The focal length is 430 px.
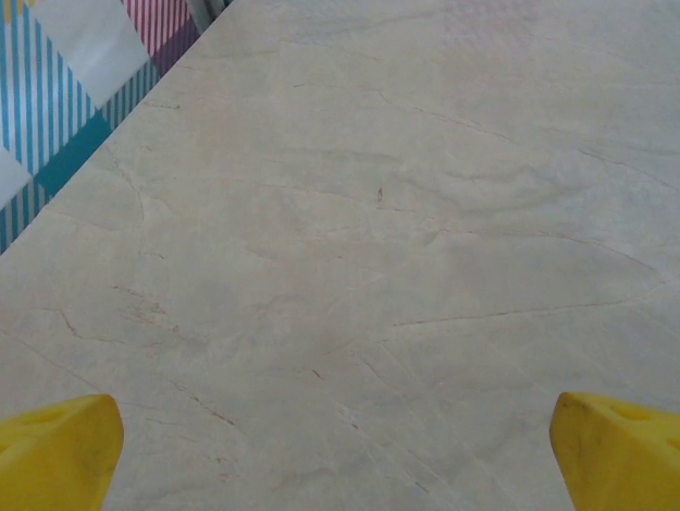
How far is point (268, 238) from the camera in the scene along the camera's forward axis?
0.235m

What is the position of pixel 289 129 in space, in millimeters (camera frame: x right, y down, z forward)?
(-34, -87, 293)

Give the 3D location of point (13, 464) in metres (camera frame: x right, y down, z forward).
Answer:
(-0.050, 0.032, 0.063)

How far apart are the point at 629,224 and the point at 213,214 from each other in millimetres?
219

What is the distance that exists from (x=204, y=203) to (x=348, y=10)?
250 millimetres

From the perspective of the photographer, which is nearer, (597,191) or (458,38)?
(597,191)

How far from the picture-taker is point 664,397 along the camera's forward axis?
15.8cm

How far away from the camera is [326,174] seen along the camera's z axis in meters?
0.259

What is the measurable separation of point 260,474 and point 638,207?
0.213 meters

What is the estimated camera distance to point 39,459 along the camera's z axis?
0.225 ft

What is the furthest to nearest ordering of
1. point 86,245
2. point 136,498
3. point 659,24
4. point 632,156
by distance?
point 659,24, point 86,245, point 632,156, point 136,498

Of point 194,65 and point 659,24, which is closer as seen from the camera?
point 659,24

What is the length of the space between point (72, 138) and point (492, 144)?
338mm

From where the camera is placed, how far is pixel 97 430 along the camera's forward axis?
0.085m

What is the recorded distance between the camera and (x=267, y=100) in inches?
12.54

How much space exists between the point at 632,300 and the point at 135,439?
0.219 meters

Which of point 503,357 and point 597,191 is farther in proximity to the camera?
point 597,191

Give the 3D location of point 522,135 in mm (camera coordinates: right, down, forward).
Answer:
(108, -71, 254)

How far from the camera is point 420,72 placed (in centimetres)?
31.1

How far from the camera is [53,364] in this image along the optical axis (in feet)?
0.675

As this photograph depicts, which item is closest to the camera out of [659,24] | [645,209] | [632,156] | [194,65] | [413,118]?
[645,209]

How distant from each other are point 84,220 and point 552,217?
0.275m

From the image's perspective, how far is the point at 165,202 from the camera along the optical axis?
26.6 cm
